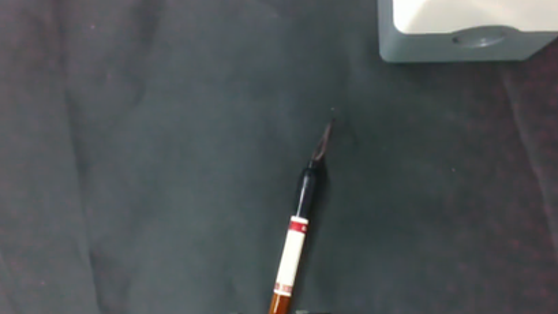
- the brush at 291,254 z-depth: 28.6 cm
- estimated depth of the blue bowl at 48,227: No blue bowl in view
- camera-to-point 247,40 distance: 30.7 cm
